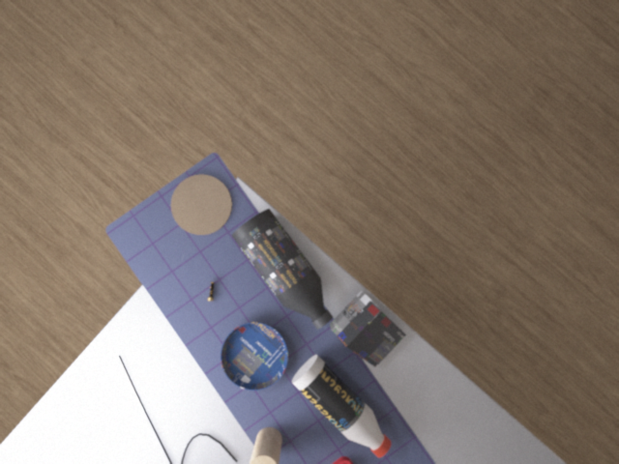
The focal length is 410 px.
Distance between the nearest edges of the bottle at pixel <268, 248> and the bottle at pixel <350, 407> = 0.04 m
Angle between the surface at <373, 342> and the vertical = 47°
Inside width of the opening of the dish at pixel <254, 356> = 0.10 m
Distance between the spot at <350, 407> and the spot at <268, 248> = 0.26 m
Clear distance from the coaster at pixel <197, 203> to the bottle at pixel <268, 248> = 0.03 m
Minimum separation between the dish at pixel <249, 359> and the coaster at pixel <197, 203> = 0.15 m
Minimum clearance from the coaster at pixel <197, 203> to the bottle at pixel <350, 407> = 0.24 m
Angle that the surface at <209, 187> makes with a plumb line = 90°
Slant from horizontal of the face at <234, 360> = 0°
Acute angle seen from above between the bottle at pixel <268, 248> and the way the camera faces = 39°
